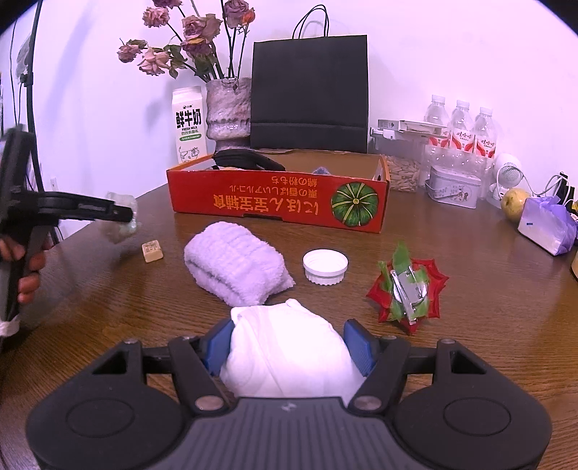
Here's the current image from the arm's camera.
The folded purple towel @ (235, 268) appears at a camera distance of 19.7 centimetres.
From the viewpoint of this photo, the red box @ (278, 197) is 34.1 centimetres away.
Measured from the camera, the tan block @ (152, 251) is 27.2 centimetres away.
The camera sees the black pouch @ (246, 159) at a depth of 37.1 centimetres.
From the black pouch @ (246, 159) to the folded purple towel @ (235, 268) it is 23.4 centimetres.
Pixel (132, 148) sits 77.8 centimetres from the camera.
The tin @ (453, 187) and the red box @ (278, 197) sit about 35.1 centimetres from each other.
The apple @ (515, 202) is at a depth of 36.9 centimetres.
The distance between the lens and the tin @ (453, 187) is 43.6 centimetres.
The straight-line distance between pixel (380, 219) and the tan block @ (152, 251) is 27.2 centimetres.
